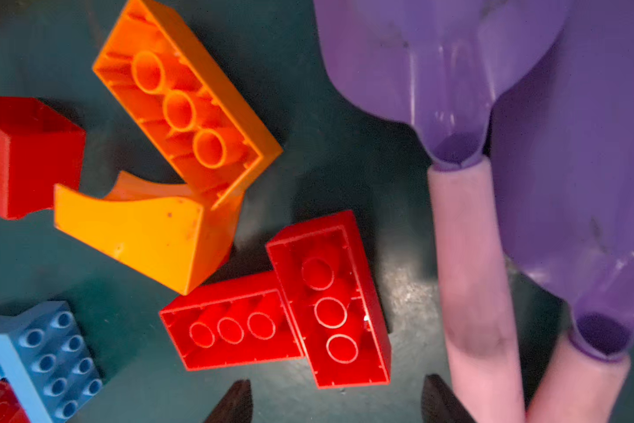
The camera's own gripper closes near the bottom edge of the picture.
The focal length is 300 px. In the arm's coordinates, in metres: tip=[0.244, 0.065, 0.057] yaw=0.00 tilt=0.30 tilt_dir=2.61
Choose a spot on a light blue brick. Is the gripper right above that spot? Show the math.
Light blue brick: pixel (39, 349)
Where the gripper would land: (338, 343)
Error right in the image ≈ -0.175 m
Error up in the image ≈ -0.038 m
Image right, in the arm's axes = (cos(yaw), sin(yaw)) = (cos(0.00), sin(0.00)) = (1.000, 0.000)
Image up, in the arm's axes = (-sin(yaw), cos(yaw)) = (0.000, 1.000)
Move = error right × image right + error up × image up = -0.175 × (1.000, 0.000) + (-0.038) × (0.000, 1.000) = (-0.175, -0.038) m
Goal = tip + move = (0.244, 0.065) + (-0.175, -0.038) = (0.069, 0.027) m
Distance to move = √((-0.175)² + (-0.038)²) = 0.179 m
Lined up (within 0.02 m)? 0.179 ≥ 0.02, so no
